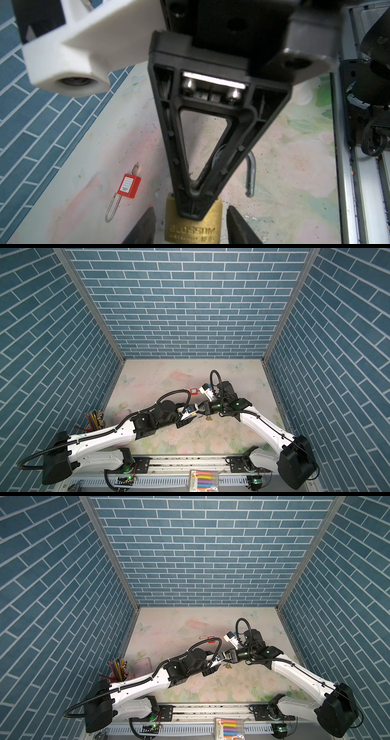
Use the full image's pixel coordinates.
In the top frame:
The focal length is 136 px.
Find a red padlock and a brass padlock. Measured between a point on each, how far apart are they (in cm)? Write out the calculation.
Red padlock: pixel (129, 185), depth ≈ 32.0 cm
Brass padlock: pixel (194, 232), depth ≈ 8.8 cm
Gap in the image plane ≈ 15.4 cm
Depth gap = 32.0 − 8.8 = 23.2 cm
Straight-line distance = √(gap in the image plane² + depth gap²) = √(15.4² + 23.2²) = 27.8 cm
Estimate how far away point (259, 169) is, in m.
0.264
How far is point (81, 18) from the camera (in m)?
0.071
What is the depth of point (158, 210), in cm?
29.1
